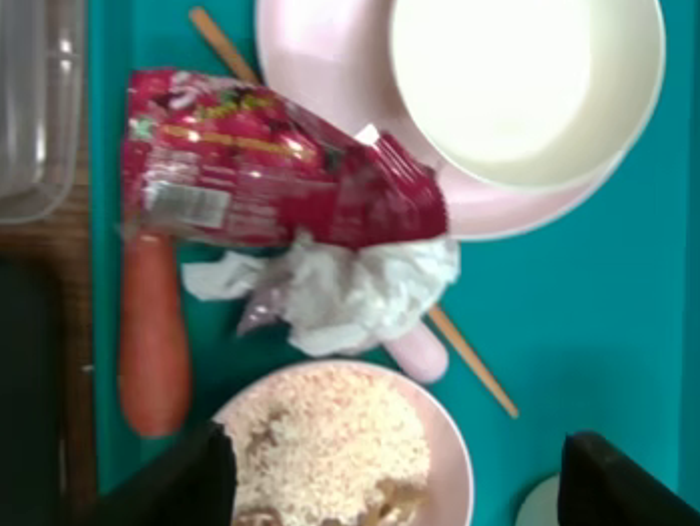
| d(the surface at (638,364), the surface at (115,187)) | 27.0 cm |
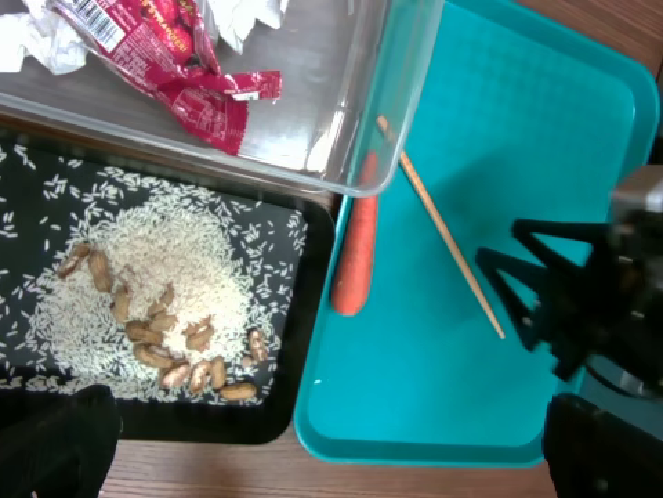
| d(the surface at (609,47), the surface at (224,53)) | 34.9 cm |
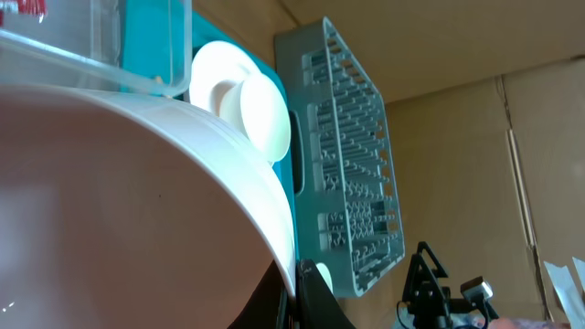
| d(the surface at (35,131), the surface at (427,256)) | 63.9 cm |
